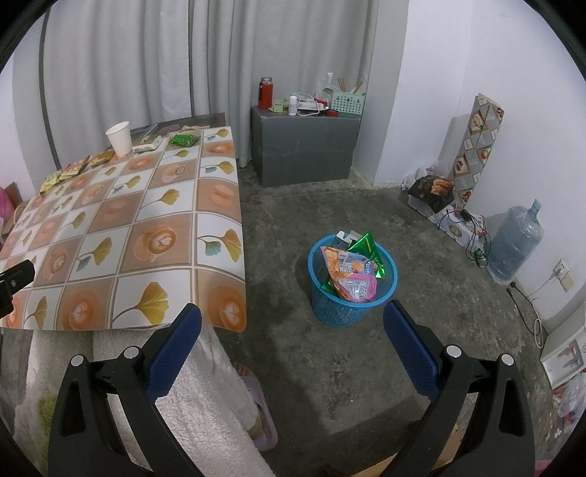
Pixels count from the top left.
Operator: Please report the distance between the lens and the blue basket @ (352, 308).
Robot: around 20.6 inches
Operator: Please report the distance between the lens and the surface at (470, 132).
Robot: around 32.5 inches
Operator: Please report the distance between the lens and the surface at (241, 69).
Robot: around 35.6 inches
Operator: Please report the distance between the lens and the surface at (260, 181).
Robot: around 49.2 inches
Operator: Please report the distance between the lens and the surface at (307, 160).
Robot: around 46.1 inches
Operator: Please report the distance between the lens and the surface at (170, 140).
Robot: around 18.6 inches
